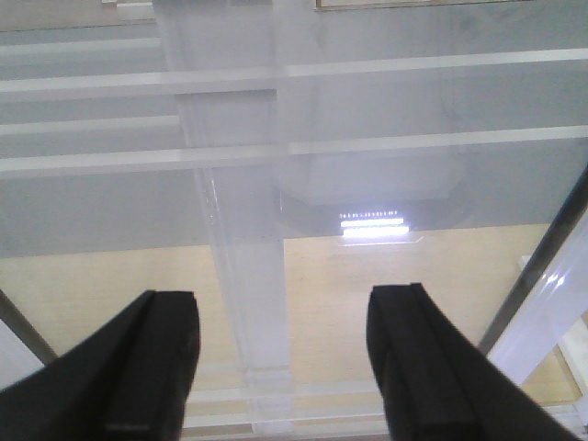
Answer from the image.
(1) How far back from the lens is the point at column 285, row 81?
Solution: Around 31.8 cm
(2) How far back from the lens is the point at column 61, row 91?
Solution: Around 33.6 cm
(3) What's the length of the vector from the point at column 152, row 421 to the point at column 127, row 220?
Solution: Around 37.3 cm
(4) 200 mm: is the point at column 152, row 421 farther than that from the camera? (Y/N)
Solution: N
